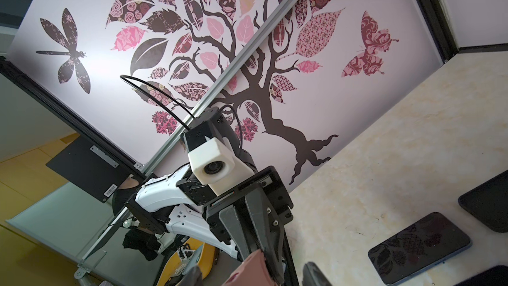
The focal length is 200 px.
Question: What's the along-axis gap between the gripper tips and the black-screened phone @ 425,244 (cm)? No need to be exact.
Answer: 18 cm

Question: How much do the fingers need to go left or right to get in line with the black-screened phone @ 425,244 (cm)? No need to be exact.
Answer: right: 30 cm

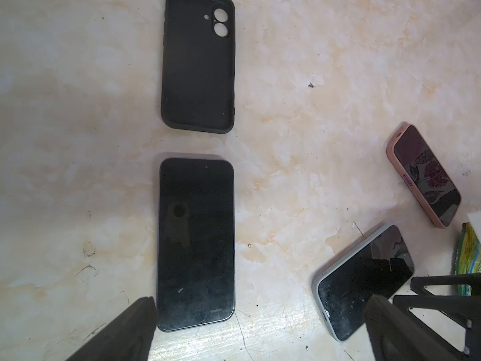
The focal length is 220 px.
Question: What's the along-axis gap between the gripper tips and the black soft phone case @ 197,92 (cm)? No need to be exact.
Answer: 19 cm

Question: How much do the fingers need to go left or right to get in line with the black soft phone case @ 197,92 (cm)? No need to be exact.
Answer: left: 6 cm

